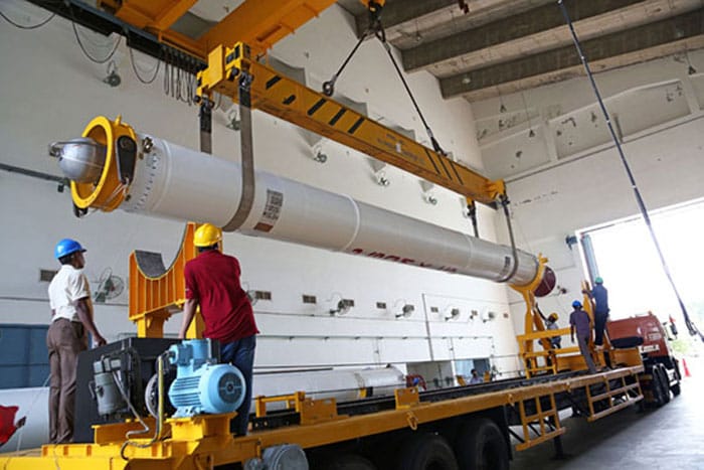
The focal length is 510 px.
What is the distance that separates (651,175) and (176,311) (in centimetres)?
1493

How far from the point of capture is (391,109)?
45.1 feet

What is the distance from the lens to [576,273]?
1570 cm

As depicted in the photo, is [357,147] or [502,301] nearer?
[357,147]

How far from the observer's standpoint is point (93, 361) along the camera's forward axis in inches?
128

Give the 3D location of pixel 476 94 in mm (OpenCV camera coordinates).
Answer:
(4391, -4978, 17969)

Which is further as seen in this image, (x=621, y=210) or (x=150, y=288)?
(x=621, y=210)

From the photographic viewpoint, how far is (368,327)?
1073 cm

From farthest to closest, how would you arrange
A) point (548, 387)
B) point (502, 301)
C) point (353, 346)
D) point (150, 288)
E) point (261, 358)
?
1. point (502, 301)
2. point (353, 346)
3. point (261, 358)
4. point (548, 387)
5. point (150, 288)

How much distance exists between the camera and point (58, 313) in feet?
12.9

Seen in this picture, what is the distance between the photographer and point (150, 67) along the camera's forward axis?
8.24m

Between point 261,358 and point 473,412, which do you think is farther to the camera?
point 261,358

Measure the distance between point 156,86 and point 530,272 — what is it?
22.2 feet

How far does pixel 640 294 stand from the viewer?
50.0ft

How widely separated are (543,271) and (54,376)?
725 cm

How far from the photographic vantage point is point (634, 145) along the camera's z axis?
15273 millimetres

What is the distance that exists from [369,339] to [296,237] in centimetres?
657

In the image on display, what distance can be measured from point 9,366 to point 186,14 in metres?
6.44

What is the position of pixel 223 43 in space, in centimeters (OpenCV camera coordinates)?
(-184, -274, 729)

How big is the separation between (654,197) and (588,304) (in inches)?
314

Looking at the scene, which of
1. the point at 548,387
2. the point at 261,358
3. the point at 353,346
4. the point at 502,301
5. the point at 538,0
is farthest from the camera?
the point at 502,301

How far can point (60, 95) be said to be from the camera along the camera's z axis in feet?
23.0

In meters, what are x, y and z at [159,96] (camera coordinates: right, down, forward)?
(-3.12, -2.25, 8.23)
